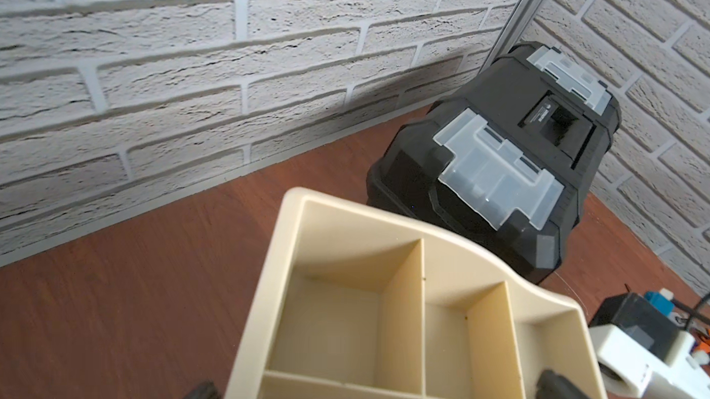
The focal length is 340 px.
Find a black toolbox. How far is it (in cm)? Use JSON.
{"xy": [488, 168], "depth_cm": 33.3}
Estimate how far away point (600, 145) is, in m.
0.441
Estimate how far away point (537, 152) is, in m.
0.375
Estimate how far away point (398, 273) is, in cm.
16.5
